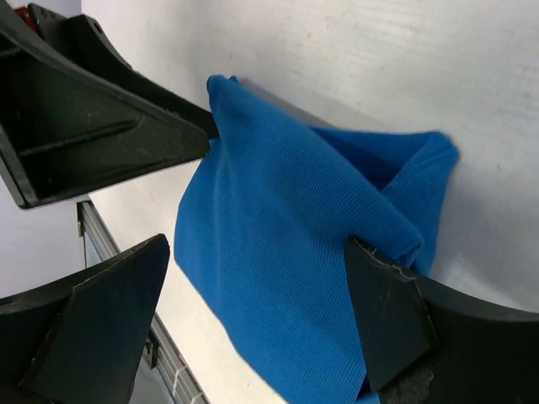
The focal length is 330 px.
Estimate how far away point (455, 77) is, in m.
0.144
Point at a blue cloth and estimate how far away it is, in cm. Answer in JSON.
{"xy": [281, 189], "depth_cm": 17.5}
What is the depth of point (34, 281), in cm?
77.8
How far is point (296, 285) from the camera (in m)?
0.183
